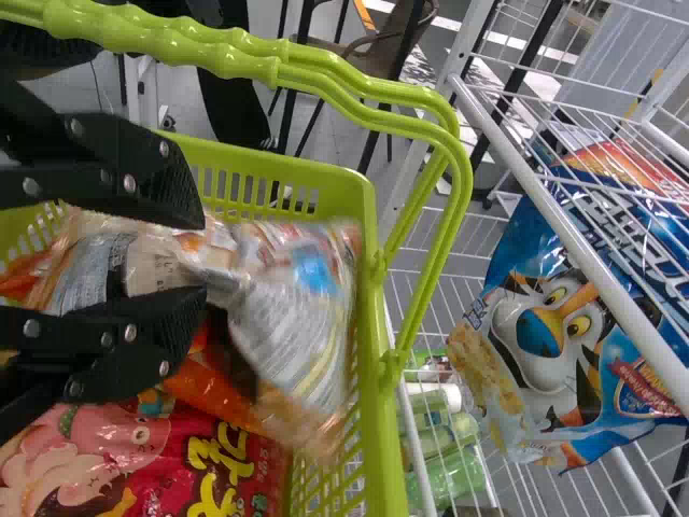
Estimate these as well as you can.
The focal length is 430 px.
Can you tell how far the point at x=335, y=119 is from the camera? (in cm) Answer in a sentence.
The estimated depth of the point at x=335, y=119 from the camera is 243.2 cm.
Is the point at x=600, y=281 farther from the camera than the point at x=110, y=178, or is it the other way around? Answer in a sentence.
Of the point at x=600, y=281 and the point at x=110, y=178, the more remote from the camera is the point at x=600, y=281.
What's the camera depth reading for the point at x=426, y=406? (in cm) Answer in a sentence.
From where the picture was taken, the point at x=426, y=406 is about 68.4 cm away.
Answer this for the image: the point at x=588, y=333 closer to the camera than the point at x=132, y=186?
no
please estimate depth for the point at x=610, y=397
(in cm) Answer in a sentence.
By my estimate, the point at x=610, y=397 is 36.1 cm from the camera.
